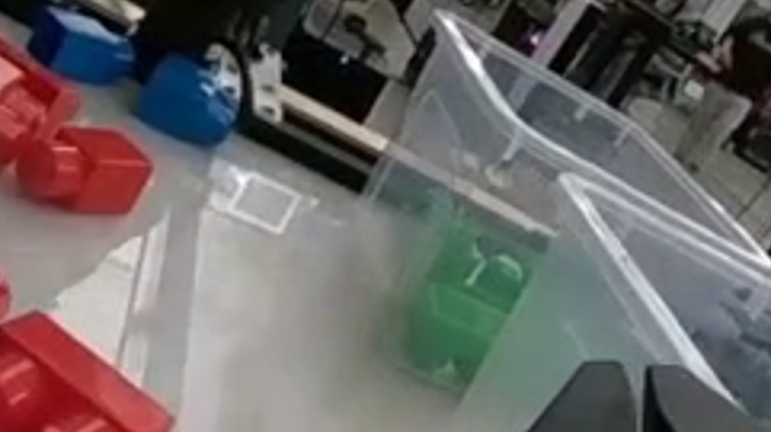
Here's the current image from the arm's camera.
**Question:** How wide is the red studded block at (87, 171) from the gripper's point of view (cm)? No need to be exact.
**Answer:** 4

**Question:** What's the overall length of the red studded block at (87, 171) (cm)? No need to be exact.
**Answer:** 6

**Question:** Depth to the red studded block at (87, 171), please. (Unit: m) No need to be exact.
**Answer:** 0.51

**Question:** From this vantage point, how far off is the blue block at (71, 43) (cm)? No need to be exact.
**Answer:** 64

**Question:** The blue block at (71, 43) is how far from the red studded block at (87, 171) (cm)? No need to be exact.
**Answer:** 18

